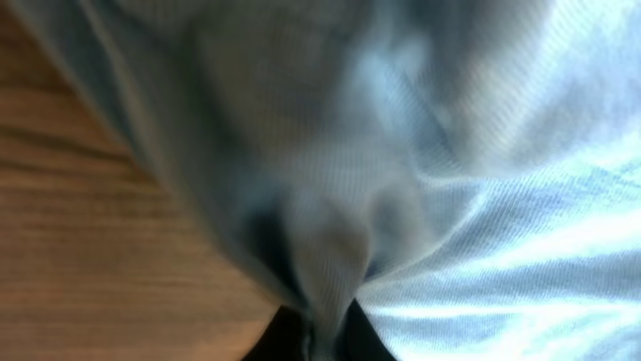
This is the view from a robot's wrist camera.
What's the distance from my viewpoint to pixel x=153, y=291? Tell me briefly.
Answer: The z-distance from the camera to pixel x=153, y=291 is 93 millimetres.
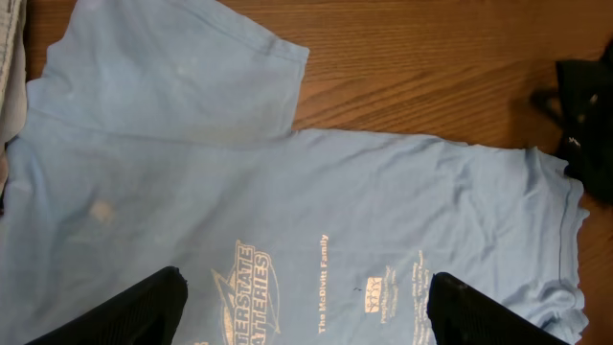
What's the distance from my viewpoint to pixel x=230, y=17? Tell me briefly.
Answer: The z-distance from the camera to pixel x=230, y=17 is 296 millimetres.
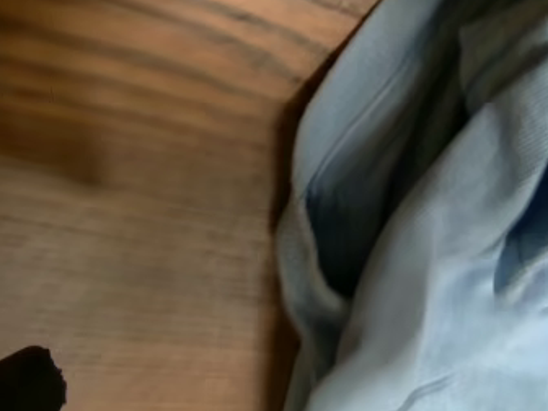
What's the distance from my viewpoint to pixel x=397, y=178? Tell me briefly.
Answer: The z-distance from the camera to pixel x=397, y=178 is 135 millimetres.
